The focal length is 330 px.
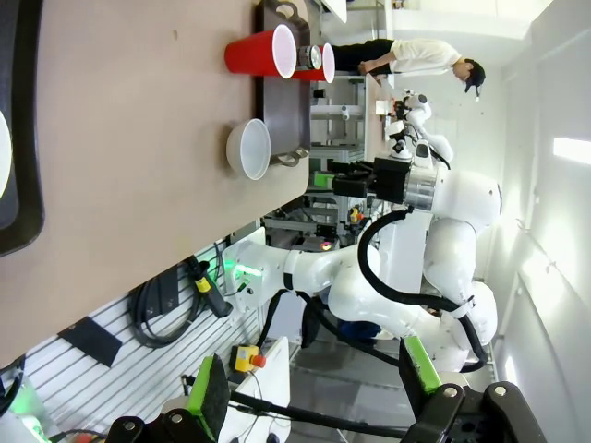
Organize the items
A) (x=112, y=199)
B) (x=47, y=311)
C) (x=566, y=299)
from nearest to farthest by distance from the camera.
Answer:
(x=47, y=311) → (x=112, y=199) → (x=566, y=299)

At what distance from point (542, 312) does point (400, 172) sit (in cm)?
317.0

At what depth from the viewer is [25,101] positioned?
9.29 inches

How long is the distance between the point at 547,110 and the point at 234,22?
3.487 meters

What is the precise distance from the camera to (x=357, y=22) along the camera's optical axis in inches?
114.70

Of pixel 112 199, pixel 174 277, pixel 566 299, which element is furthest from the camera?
pixel 566 299

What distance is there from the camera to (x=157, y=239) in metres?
0.511

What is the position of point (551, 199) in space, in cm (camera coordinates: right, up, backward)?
(258.6, 28.5, -256.8)

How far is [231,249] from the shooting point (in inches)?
37.23

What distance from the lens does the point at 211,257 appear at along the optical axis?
0.896 meters

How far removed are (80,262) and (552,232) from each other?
11.603 feet

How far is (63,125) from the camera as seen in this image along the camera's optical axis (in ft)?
0.995

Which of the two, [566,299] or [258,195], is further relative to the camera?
[566,299]

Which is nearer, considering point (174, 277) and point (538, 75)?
point (174, 277)

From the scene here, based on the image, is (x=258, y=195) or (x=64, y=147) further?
(x=258, y=195)

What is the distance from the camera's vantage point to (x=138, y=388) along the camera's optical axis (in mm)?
714

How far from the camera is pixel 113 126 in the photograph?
385 millimetres

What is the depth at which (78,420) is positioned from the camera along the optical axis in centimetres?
51.3

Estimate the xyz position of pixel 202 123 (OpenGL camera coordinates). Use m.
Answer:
(-0.156, 0.192, -0.575)

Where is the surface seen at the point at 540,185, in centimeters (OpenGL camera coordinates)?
(263.8, 45.8, -279.0)

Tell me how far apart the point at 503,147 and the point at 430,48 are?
102.61 inches

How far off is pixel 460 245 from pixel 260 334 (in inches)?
36.95

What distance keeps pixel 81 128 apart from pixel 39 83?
0.086 meters
